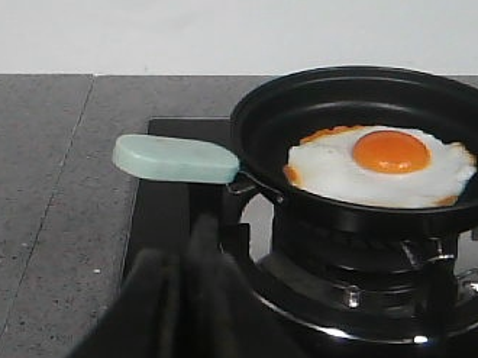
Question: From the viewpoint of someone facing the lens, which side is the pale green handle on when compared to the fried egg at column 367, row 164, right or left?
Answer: right

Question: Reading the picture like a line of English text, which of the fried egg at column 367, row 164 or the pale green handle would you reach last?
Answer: the fried egg

